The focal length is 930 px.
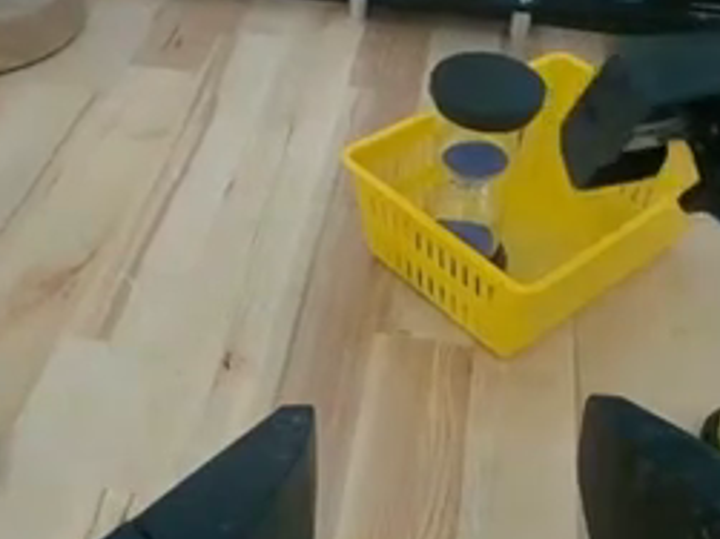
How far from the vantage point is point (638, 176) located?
0.850 feet

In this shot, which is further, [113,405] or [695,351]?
[695,351]

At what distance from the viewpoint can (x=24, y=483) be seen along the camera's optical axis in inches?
13.60

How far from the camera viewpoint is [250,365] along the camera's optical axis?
392 mm

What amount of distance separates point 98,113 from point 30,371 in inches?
7.35

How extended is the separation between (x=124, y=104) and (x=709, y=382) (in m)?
0.34

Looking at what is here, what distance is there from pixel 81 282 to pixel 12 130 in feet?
0.42

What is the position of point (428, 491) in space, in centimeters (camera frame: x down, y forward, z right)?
(8.4, 35.1, 2.6)

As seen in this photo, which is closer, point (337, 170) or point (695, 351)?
point (695, 351)

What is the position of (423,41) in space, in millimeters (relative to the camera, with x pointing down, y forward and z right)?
(-145, 594, 40)

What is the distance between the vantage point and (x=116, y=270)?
1.410 ft

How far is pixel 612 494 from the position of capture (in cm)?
9.4

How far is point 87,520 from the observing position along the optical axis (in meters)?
0.34

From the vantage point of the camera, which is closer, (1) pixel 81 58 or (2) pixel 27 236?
(2) pixel 27 236

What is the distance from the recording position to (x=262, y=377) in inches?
15.25

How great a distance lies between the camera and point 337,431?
0.37m

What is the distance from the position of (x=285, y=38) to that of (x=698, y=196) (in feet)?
1.27
